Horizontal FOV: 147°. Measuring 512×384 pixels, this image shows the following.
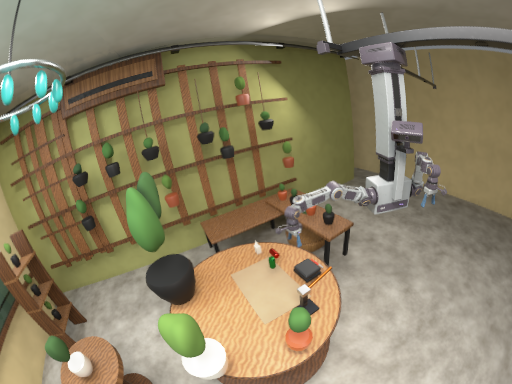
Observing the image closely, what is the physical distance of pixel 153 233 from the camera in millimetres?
1140

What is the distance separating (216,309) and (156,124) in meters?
2.431

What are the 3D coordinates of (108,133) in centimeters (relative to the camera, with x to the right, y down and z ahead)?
(-212.6, -84.3, 223.9)

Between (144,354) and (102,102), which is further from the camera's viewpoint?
(102,102)

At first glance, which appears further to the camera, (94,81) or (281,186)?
(281,186)

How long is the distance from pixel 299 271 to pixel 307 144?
308.3 cm

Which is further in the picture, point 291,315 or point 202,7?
point 202,7

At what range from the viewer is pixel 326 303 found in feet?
3.918

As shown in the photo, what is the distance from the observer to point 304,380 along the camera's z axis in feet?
3.795

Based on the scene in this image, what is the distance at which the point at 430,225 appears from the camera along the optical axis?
2603 mm

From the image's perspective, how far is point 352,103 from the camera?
201.86 inches

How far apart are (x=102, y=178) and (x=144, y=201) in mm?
2028

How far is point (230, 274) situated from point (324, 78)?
422.4cm

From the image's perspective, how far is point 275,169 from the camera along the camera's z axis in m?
3.769

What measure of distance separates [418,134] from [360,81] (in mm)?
5273

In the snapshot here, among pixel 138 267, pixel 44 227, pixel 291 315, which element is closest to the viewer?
pixel 291 315

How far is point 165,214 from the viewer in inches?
118.02

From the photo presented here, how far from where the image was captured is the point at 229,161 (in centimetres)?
315.0

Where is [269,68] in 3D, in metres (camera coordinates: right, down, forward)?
(0.243, -2.226, 3.115)

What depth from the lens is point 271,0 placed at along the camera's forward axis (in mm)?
1491

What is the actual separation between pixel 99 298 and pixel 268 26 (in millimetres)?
5050

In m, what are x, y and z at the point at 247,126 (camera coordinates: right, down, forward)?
(-0.144, -1.112, 3.259)

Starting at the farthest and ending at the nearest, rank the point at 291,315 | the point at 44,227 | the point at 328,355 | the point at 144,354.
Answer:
the point at 44,227 → the point at 144,354 → the point at 328,355 → the point at 291,315
